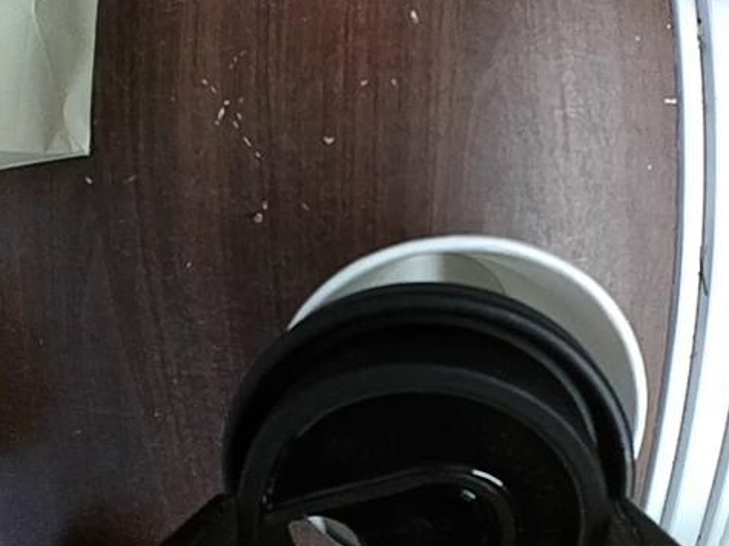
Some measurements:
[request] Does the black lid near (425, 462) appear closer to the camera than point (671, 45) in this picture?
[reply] yep
